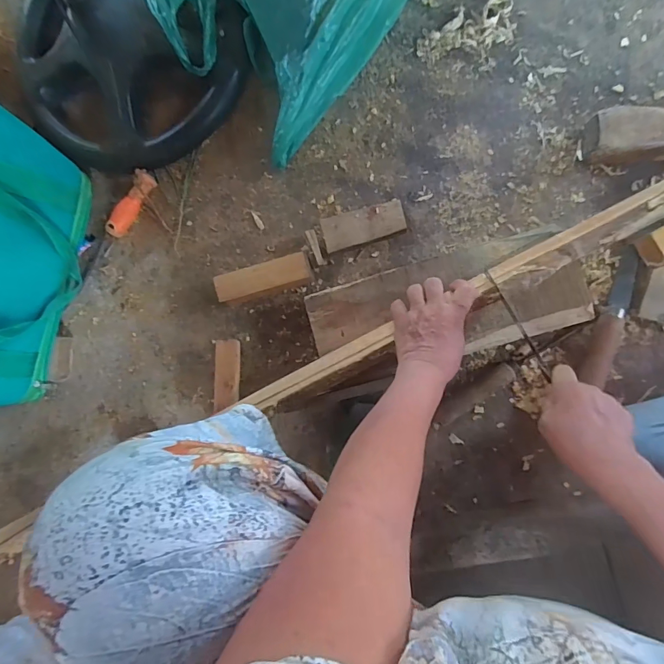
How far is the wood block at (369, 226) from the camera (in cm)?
58.6
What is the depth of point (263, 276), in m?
0.566
